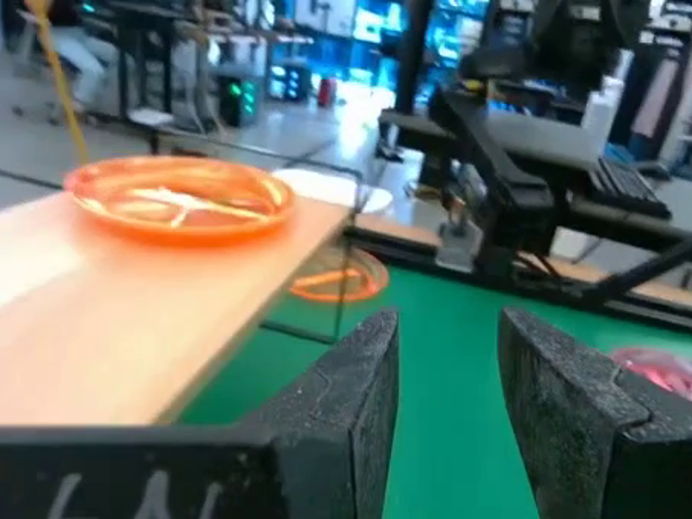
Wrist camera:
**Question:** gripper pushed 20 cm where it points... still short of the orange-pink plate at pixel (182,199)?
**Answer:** Yes.

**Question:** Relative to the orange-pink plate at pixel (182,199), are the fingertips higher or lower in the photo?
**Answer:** In the photo, the fingertips appear lower than the orange-pink plate at pixel (182,199).

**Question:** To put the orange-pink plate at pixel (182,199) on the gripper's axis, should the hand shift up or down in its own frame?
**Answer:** Shift down.

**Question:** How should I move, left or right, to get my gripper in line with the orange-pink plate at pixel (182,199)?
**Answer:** Hmm, left.

